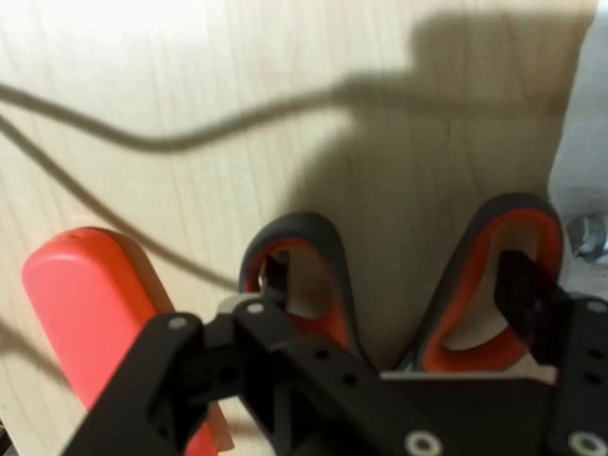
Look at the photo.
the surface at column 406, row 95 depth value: 14.7 cm.
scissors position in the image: column 475, row 360
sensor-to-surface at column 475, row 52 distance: 14.1 cm.
